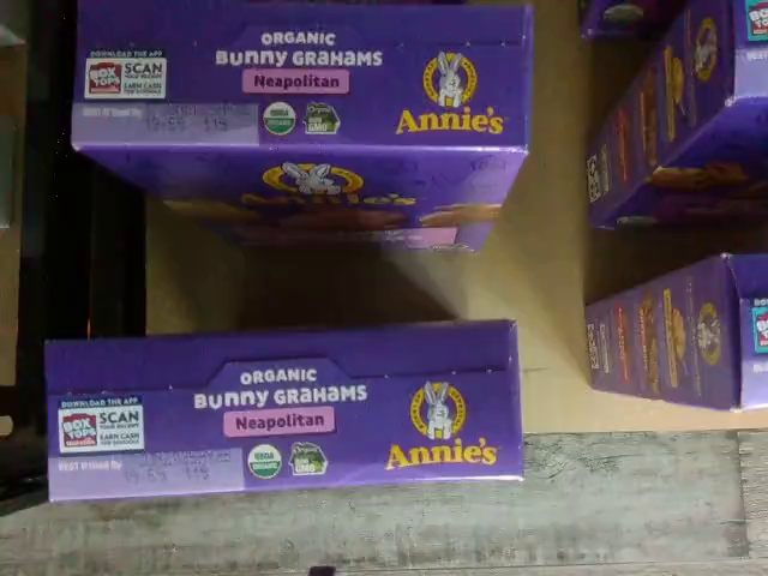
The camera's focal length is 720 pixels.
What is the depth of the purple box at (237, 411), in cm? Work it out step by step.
Real size ≈ 13.5 cm
Endpoints: (48, 420), (518, 399)
Size in the image = sqrt((518 - 48)^2 + (420 - 399)^2) = 470 px
Distance = focal length * real size / size in the image = 720 * 13.5 / 470 = 20.7 cm
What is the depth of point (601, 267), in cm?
40.4
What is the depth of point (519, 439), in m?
0.204
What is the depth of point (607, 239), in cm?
40.5
